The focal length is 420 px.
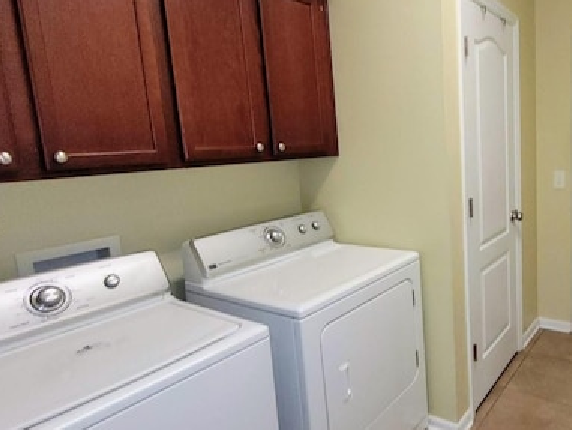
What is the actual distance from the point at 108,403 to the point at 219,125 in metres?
0.98

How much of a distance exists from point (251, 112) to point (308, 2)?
64cm

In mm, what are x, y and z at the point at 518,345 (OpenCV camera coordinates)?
(1497, 836, 2527)

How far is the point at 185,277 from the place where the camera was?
70.2 inches

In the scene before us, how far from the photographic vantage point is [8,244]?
1.50 m

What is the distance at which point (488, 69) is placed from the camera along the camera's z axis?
79.3 inches

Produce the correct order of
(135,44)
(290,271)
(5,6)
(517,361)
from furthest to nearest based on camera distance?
(517,361) > (290,271) > (135,44) > (5,6)

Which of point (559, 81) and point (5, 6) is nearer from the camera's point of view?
point (5, 6)

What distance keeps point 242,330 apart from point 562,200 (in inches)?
94.7

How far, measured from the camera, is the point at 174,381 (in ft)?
3.55

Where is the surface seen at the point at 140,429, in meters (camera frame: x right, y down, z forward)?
(-0.32, 0.48, 1.03)

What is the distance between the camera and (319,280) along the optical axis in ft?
5.26

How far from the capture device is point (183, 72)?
1.50 meters

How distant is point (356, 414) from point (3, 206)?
1.37m

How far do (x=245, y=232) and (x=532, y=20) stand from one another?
228cm

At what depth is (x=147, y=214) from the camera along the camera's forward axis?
1809 mm

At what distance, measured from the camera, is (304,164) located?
7.62 ft

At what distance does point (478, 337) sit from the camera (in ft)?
6.64

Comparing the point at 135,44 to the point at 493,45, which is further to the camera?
the point at 493,45

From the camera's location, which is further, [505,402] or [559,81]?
[559,81]

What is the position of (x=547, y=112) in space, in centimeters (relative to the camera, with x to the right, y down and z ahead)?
(174, -69, 255)

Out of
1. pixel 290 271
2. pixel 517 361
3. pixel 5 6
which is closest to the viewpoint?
pixel 5 6

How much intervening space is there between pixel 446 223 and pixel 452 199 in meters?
0.11
